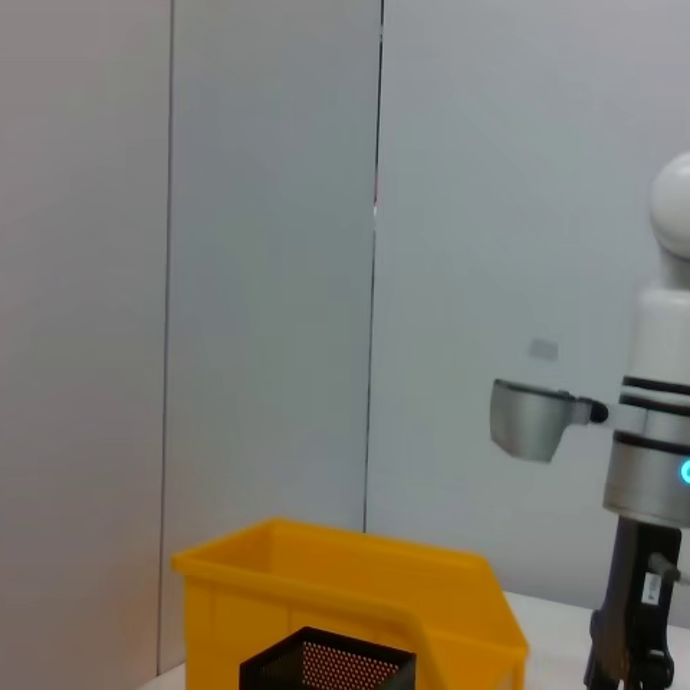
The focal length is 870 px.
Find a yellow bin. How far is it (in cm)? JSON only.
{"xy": [235, 597], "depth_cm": 59.2}
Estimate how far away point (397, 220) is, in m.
1.05
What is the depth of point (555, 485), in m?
0.97
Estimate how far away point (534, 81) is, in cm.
97.2
